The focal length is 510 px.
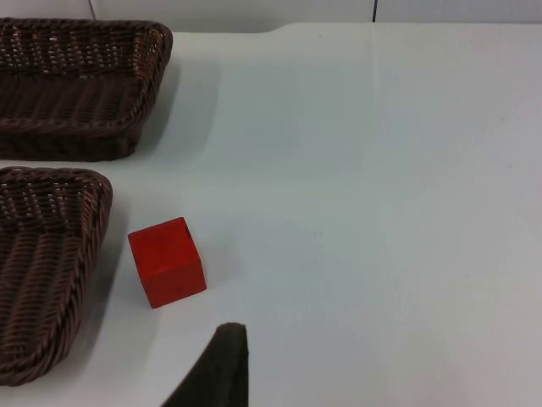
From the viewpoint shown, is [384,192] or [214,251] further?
[384,192]

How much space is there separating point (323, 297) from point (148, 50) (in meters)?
0.364

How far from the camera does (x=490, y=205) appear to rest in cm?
49.6

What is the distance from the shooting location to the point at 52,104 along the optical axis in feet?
1.955

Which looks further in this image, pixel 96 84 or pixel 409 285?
pixel 96 84

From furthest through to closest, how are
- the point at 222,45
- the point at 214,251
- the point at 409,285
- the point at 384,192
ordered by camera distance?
the point at 222,45 > the point at 384,192 > the point at 214,251 > the point at 409,285

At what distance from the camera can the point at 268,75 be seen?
2.119 ft

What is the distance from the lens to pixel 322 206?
50.4 cm

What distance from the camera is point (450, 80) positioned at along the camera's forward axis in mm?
623

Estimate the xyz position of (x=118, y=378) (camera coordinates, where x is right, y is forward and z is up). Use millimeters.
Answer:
(-117, 400, -123)

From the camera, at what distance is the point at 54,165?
552 millimetres

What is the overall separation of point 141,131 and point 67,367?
0.243 meters

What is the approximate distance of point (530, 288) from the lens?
0.436 m

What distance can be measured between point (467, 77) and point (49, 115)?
0.489 m

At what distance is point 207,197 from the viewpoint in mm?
518

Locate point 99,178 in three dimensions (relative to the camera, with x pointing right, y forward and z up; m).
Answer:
(-0.147, 0.448, 0.034)

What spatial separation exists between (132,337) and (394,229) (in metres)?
0.251

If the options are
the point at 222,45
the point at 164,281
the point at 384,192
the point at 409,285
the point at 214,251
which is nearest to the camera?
the point at 164,281

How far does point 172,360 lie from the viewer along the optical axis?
0.408 meters

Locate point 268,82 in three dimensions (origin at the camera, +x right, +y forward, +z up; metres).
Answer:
(-0.001, 0.637, 0.167)

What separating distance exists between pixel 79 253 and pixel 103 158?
0.577ft

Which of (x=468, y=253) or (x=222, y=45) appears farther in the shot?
(x=222, y=45)

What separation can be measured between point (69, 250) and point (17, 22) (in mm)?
317
